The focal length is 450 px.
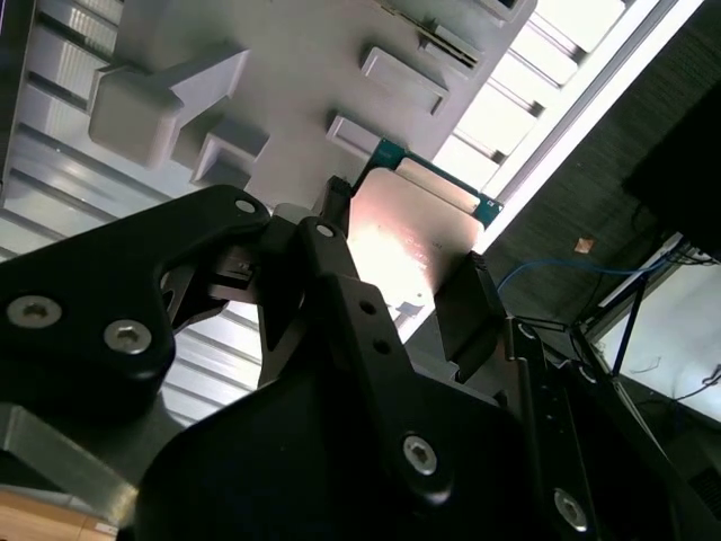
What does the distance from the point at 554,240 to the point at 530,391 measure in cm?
132.9

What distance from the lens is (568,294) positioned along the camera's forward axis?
1402 mm

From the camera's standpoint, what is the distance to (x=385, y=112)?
0.299m

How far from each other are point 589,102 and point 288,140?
207 millimetres

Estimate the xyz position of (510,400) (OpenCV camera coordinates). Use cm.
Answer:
(3.2, 2.8, 9.4)

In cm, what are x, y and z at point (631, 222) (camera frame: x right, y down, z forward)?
(77.7, -13.0, 126.1)

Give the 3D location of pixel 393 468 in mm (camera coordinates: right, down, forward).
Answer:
(5, 27, 60)

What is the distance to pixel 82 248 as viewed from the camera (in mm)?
75

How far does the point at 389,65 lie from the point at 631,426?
0.792ft

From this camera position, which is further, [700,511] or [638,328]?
[638,328]

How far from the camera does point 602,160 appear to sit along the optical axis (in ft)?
3.829

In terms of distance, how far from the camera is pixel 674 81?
1.058 metres

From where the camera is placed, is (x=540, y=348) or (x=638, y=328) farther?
(x=638, y=328)

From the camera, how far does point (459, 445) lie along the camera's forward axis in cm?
7.7

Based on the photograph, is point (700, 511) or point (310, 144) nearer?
point (700, 511)

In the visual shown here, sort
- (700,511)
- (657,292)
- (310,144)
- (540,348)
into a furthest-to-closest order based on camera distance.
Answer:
(657,292), (310,144), (540,348), (700,511)

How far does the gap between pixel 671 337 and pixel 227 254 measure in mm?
1557

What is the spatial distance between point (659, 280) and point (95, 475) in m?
1.429

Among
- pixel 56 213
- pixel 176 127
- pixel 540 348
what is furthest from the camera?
pixel 56 213

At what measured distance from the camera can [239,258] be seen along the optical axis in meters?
0.105

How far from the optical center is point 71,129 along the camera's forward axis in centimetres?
31.6

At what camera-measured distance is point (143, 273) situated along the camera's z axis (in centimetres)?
7.6

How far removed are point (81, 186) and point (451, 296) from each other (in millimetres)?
317
